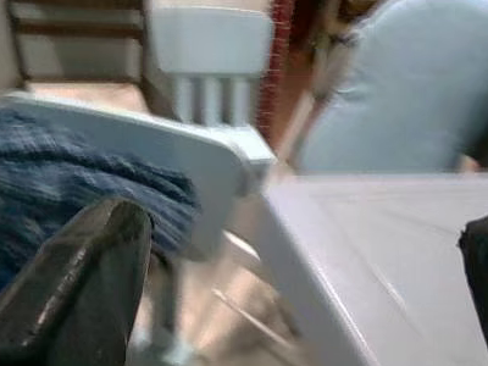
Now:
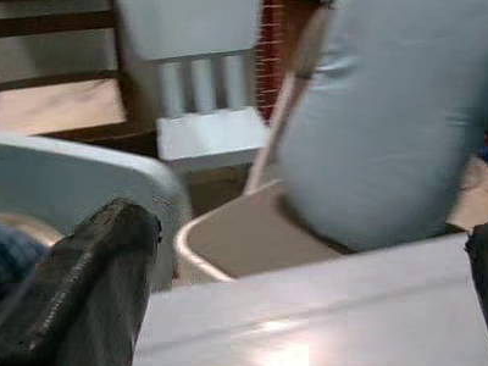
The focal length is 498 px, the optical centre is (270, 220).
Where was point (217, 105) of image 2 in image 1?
[221, 120]
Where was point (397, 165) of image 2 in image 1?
[399, 171]
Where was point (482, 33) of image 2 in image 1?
[472, 75]
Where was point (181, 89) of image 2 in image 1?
[190, 102]
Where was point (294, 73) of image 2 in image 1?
[311, 93]
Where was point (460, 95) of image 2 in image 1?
[453, 121]
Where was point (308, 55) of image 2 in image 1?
[324, 80]
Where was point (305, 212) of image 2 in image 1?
hidden
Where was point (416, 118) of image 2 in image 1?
[417, 136]
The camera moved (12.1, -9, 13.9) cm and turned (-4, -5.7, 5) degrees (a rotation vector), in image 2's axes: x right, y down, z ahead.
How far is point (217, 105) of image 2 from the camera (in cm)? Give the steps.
Match in image 1: (221, 120)
Lens distortion: small
With the camera's turn undone = (221, 120) rotated by (4, 5.7, -5) degrees = (260, 87)
Parallax in x = 260 - 217 = 43 px
Pixels from centre = 260 - 270 = -10 px
Depth = (focal length · move right - pixels from centre · move ahead) / parallax = (498 · 12.1 - (-10) · 13.9) / 43 = (6025.8 - (-139)) / 43 = 6164.8 / 43 = 143.4 cm
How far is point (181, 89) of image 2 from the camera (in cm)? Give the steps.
Match in image 1: (190, 102)
Lens distortion: small
With the camera's turn undone = (190, 102) rotated by (4, 5.7, -5) degrees = (228, 72)
Parallax in x = 228 - 181 = 47 px
Pixels from centre = 228 - 270 = -42 px
Depth = (focal length · move right - pixels from centre · move ahead) / parallax = (498 · 12.1 - (-42) · 13.9) / 47 = (6025.8 - (-583.8)) / 47 = 6609.6 / 47 = 140.6 cm
